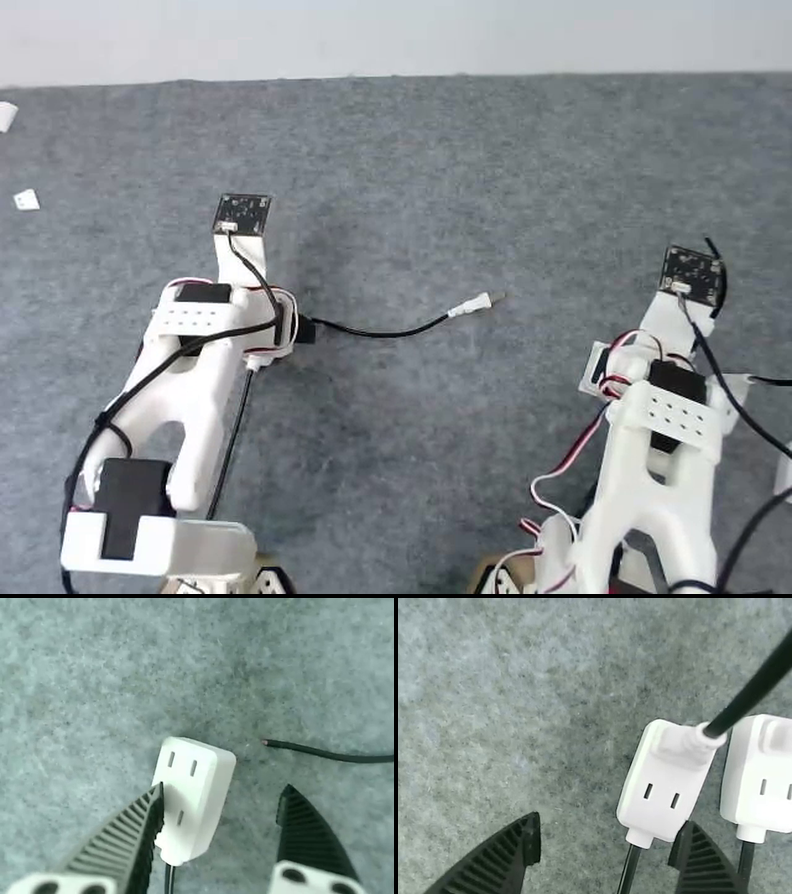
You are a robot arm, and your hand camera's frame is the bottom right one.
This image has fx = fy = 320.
What's the distance to the white plug at (684, 743) from the camera position in inches?

4.7 in

The white plug at (684, 743): how wide in inches?

1.2 in

